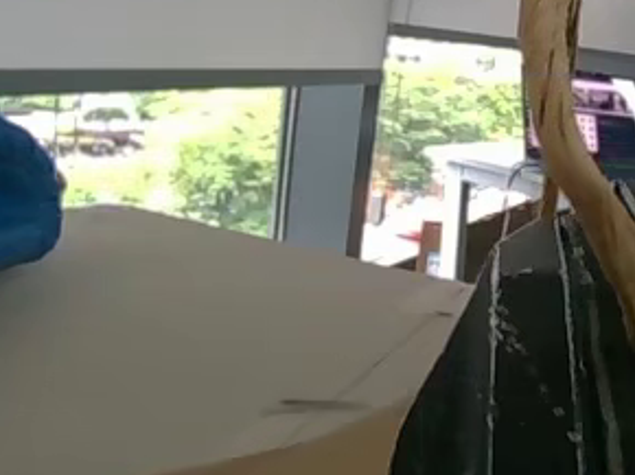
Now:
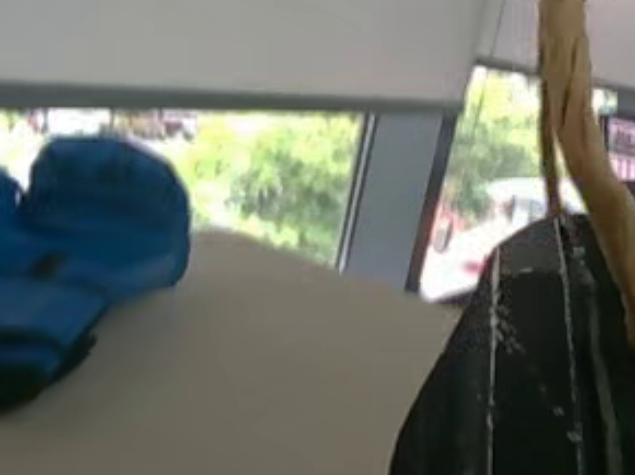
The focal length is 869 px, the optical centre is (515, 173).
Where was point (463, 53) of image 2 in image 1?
[378, 21]
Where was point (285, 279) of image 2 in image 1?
[180, 247]
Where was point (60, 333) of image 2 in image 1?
out of view
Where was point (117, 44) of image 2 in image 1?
out of view
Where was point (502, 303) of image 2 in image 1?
on the gripper
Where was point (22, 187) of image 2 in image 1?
out of view
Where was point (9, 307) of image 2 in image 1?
out of view
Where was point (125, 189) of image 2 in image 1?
out of view
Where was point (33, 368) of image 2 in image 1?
out of view
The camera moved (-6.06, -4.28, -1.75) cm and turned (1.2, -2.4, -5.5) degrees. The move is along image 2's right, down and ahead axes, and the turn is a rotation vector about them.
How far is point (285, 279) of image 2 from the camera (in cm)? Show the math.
Match in image 1: (180, 247)
Lens distortion: small
Without the rotation = (180, 247) rotated by (-1.2, 2.4, 5.5) degrees = (214, 234)
Disparity in x = 214 − 285 = -71 px
Pixels from centre = 214 − 515 = -301 px
Depth = (focal length × move right − pixels from centre × move ahead) / disparity = (869 × (-6.06) − (-301) × (-1.75)) / (-71) = (-5266.14 − 526.75) / (-71) = -5792.89 / (-71) = 81.6 cm
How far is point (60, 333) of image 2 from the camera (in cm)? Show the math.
Match in image 1: out of view, so can't triangulate
Estimated depth ≈ 47.0 cm
